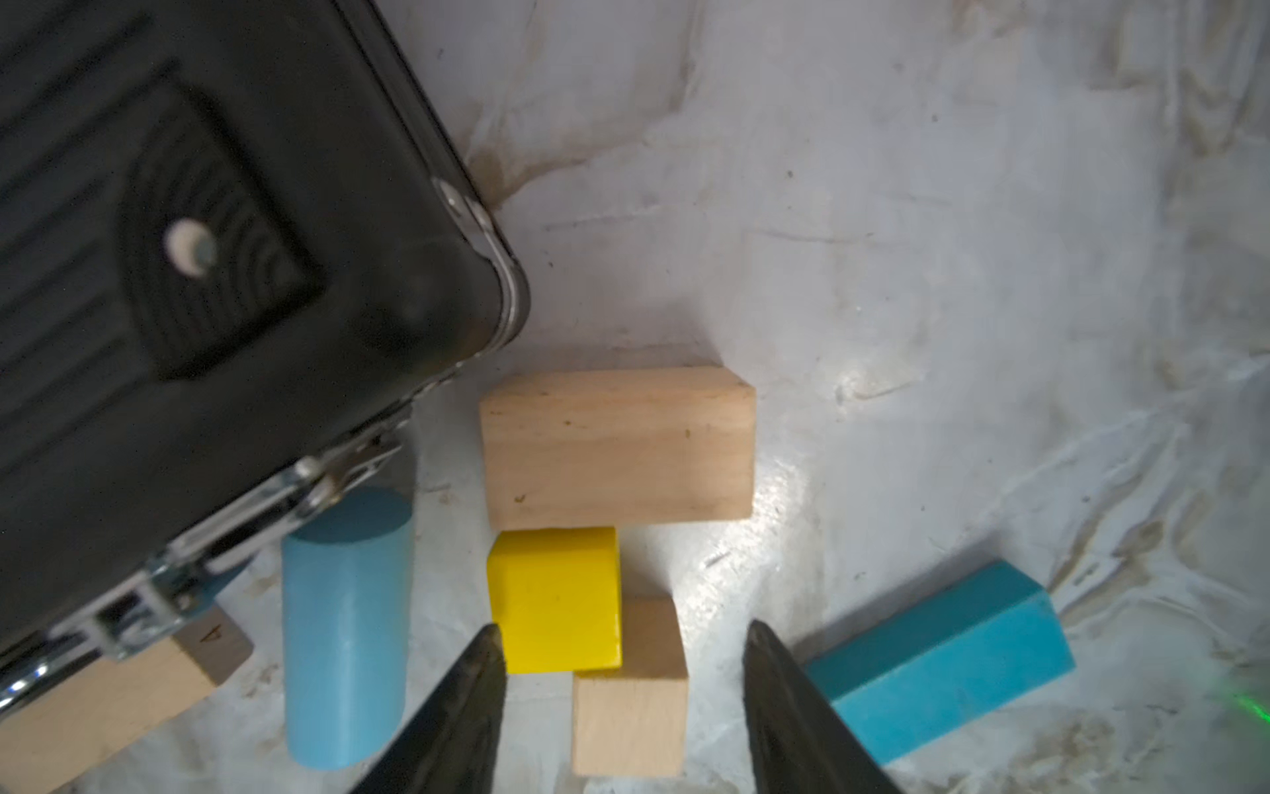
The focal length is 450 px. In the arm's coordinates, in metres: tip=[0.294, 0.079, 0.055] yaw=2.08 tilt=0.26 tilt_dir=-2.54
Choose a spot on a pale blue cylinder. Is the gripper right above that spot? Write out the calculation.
Pale blue cylinder: at (346, 619)
Spot straight below the gripper: (629, 610)
Gap right in the image ≈ -0.069 m
Gap up in the image ≈ -0.004 m
Image right, in the arm's axes = (cos(yaw), sin(yaw)) = (cos(2.08), sin(2.08)) = (-0.487, 0.873)
Image up, in the arm's axes = (-sin(yaw), cos(yaw)) = (-0.873, -0.487)
Move = gap right × image right + gap up × image up = -0.069 × (-0.487, 0.873) + (-0.004) × (-0.873, -0.487) = (0.037, -0.058) m
Goal = tip + move = (0.294, 0.079) + (0.037, -0.058) = (0.331, 0.021) m
Distance to move = √(0.037² + (-0.058)²) = 0.069 m
Lined up (within 0.02 m)? 0.069 ≥ 0.02, so no
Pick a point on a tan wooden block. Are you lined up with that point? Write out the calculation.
Tan wooden block: at (618, 446)
Spot straight below the gripper: (629, 610)
Gap right in the image ≈ -0.003 m
Gap up in the image ≈ 0.038 m
Image right, in the arm's axes = (cos(yaw), sin(yaw)) = (cos(2.08), sin(2.08)) = (-0.487, 0.873)
Image up, in the arm's axes = (-sin(yaw), cos(yaw)) = (-0.873, -0.487)
Move = gap right × image right + gap up × image up = -0.003 × (-0.487, 0.873) + 0.038 × (-0.873, -0.487) = (-0.032, -0.021) m
Goal = tip + move = (0.294, 0.079) + (-0.032, -0.021) = (0.262, 0.058) m
Distance to move = √((-0.032)² + (-0.021)²) = 0.038 m
Lined up (within 0.02 m)? 0.038 ≥ 0.02, so no
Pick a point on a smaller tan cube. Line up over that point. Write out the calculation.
Smaller tan cube: at (629, 695)
Spot straight below the gripper: (629, 610)
Gap right in the image ≈ 0.000 m
Gap up in the image ≈ -0.022 m
Image right, in the arm's axes = (cos(yaw), sin(yaw)) = (cos(2.08), sin(2.08)) = (-0.487, 0.873)
Image up, in the arm's axes = (-sin(yaw), cos(yaw)) = (-0.873, -0.487)
Move = gap right × image right + gap up × image up = 0.000 × (-0.487, 0.873) + (-0.022) × (-0.873, -0.487) = (0.019, 0.011) m
Goal = tip + move = (0.294, 0.079) + (0.019, 0.011) = (0.313, 0.090) m
Distance to move = √(0.019² + 0.011²) = 0.022 m
Lined up already (within 0.02 m)? 0.022 ≥ 0.02, so no
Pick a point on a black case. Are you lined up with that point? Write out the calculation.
Black case: at (206, 276)
Spot straight below the gripper: (629, 610)
Gap right in the image ≈ -0.053 m
Gap up in the image ≈ 0.071 m
Image right, in the arm's axes = (cos(yaw), sin(yaw)) = (cos(2.08), sin(2.08)) = (-0.487, 0.873)
Image up, in the arm's axes = (-sin(yaw), cos(yaw)) = (-0.873, -0.487)
Move = gap right × image right + gap up × image up = -0.053 × (-0.487, 0.873) + 0.071 × (-0.873, -0.487) = (-0.036, -0.081) m
Goal = tip + move = (0.294, 0.079) + (-0.036, -0.081) = (0.258, -0.002) m
Distance to move = √((-0.036)² + (-0.081)²) = 0.089 m
Lined up (within 0.02 m)? 0.089 ≥ 0.02, so no
